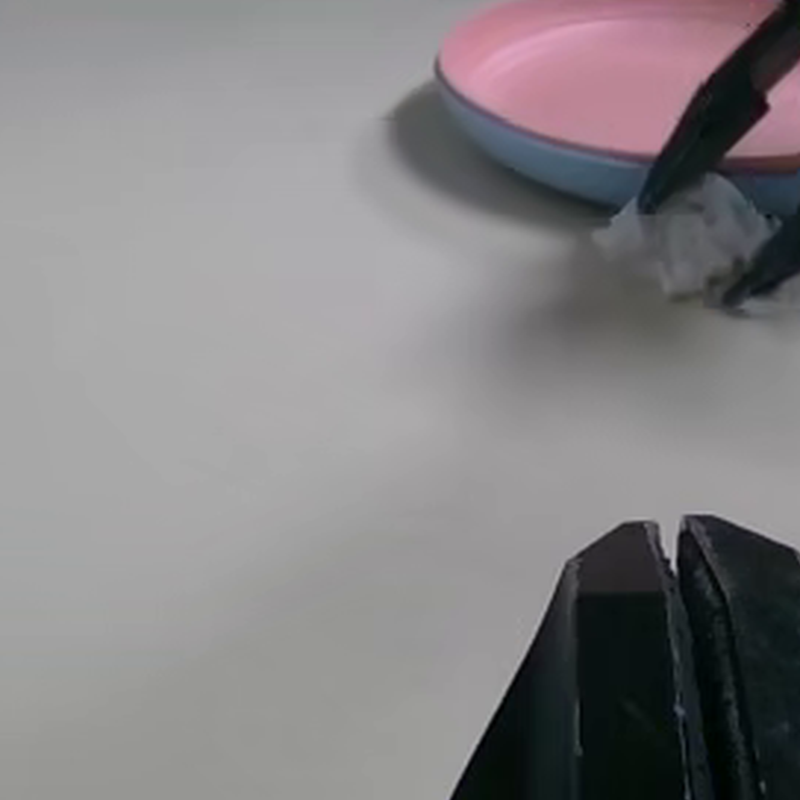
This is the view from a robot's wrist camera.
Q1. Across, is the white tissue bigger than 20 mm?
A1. Yes.

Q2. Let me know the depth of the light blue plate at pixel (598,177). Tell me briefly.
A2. The light blue plate at pixel (598,177) is at a depth of 383 mm.

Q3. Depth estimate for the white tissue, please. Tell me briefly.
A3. In camera coordinates, the white tissue has a depth of 350 mm.

